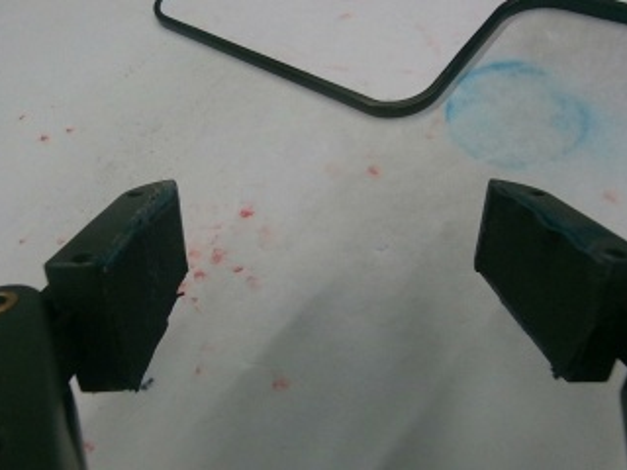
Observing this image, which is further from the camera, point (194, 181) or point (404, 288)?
point (194, 181)

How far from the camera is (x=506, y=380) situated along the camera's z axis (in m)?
0.106

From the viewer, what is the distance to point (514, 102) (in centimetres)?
14.8

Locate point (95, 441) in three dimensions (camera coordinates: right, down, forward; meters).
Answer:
(-0.061, 0.057, 0.117)

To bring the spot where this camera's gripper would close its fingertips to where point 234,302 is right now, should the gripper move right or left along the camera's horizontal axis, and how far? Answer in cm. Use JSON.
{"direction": "left", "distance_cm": 2.8}

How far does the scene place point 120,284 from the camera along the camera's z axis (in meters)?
0.077

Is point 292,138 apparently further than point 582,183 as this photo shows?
Yes

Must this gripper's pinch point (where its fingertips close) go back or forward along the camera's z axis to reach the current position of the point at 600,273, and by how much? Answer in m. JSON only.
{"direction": "back", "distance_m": 0.039}

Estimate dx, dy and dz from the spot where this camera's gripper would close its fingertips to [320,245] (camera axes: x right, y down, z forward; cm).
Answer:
(-0.2, 0.8, 2.7)

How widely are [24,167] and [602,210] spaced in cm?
21.5

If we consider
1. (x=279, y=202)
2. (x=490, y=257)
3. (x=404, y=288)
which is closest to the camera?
(x=490, y=257)

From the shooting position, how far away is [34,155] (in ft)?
0.593

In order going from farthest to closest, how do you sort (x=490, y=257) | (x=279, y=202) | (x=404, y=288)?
(x=279, y=202), (x=404, y=288), (x=490, y=257)

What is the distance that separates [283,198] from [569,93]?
10.4cm

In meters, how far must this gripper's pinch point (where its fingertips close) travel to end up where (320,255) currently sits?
0.027

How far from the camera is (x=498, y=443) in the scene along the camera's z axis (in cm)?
10.0

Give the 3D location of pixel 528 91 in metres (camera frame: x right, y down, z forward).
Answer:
(0.075, -0.051, 0.149)

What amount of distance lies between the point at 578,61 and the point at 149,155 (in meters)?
0.163

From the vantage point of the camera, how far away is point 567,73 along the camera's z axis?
0.150m

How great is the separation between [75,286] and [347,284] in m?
0.074

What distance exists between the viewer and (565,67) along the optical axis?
15.1 centimetres

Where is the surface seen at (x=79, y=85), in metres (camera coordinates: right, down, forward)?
(-0.111, -0.071, 0.200)

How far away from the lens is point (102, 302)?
7.3cm

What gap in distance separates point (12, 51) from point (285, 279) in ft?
0.700

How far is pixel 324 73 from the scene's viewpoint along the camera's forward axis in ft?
0.550

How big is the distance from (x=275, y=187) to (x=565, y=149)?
0.095 m

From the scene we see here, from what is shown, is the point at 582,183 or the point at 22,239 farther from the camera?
the point at 22,239
